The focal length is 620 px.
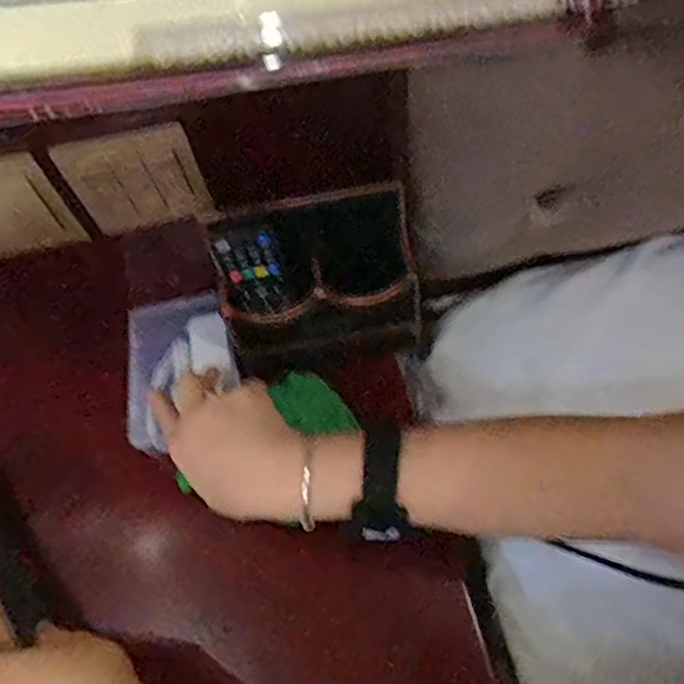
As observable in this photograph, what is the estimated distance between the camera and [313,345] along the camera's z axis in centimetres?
54.2

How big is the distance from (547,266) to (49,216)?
0.452 meters

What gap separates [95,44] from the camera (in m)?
0.217

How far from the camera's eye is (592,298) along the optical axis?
0.610 meters

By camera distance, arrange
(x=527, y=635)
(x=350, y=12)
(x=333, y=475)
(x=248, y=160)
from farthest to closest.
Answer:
(x=527, y=635), (x=248, y=160), (x=333, y=475), (x=350, y=12)

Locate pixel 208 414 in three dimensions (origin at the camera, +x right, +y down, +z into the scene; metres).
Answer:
(-0.093, 0.050, 0.449)

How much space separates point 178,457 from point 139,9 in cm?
31.9

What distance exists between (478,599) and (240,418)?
255 mm

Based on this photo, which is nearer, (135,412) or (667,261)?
(135,412)

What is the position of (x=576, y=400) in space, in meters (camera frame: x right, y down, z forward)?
(0.216, 0.054, 0.559)

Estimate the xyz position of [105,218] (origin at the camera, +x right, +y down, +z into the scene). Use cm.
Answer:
(-17.3, -9.2, 46.1)

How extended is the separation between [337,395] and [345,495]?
0.516 feet

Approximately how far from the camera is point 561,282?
0.612 meters

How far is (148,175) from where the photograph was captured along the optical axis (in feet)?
1.418

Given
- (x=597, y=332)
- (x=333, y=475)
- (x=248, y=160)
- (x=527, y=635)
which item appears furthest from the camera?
(x=597, y=332)

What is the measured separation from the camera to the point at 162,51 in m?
0.210

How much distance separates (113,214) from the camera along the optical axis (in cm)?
45.9

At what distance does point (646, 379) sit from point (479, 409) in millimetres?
156

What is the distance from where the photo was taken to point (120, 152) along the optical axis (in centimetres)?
41.4

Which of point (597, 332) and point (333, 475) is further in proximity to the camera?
point (597, 332)

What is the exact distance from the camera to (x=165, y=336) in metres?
0.563

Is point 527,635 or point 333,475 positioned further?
point 527,635

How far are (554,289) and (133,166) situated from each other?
1.334 feet
